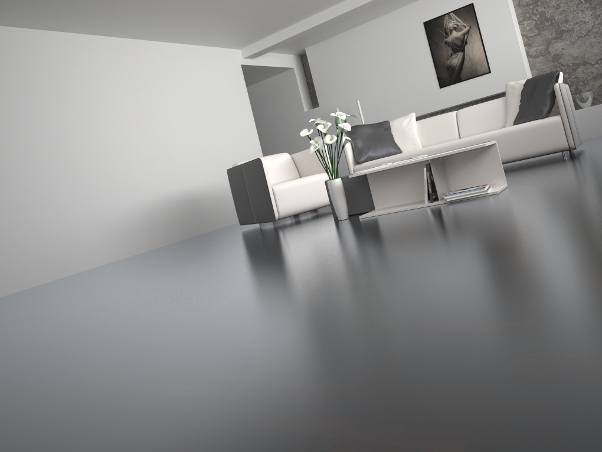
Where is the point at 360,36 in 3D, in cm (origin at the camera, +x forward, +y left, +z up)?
(790, -94, 297)

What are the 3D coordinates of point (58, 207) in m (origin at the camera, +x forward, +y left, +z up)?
(5.11, 2.38, 0.19)

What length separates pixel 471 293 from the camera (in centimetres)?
131

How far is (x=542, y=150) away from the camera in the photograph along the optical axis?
4646 millimetres

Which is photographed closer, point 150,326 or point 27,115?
point 150,326

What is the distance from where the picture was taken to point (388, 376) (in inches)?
37.7

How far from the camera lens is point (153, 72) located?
625 cm

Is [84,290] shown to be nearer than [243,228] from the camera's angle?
Yes

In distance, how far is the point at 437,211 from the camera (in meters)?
3.06

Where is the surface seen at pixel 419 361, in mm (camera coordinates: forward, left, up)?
(985, -217, -245)

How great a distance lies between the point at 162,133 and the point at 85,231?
1580mm

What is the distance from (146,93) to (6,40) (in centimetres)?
162

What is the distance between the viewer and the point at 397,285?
62.2 inches

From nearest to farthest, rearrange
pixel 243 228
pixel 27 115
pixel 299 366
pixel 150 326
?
pixel 299 366
pixel 150 326
pixel 27 115
pixel 243 228

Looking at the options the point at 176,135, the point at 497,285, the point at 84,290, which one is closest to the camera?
the point at 497,285

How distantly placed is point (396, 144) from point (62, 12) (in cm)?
371

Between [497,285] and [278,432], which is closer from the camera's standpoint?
[278,432]

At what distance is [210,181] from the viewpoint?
679 cm

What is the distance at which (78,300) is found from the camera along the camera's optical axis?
10.1 feet

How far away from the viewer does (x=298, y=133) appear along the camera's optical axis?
8.96 meters

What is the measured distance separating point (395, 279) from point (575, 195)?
1245 millimetres

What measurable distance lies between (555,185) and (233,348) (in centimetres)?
230

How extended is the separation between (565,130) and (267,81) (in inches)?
225
